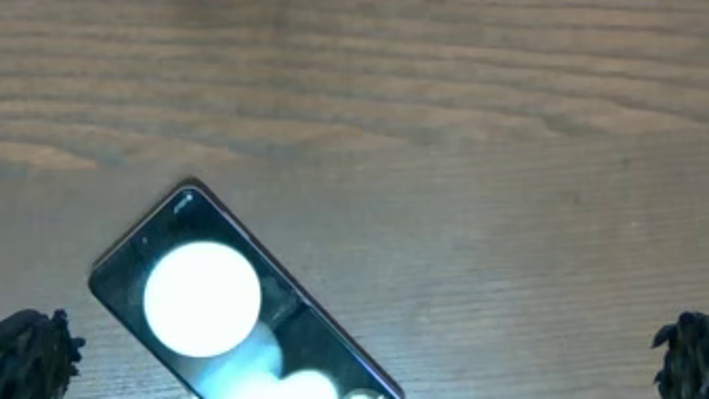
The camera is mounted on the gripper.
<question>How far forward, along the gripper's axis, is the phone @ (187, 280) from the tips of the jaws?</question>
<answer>Around 193 mm</answer>
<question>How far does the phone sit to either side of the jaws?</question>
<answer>Left: 88 mm</answer>
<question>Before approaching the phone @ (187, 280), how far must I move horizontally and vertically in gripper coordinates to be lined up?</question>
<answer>Left: 88 mm; down: 149 mm</answer>
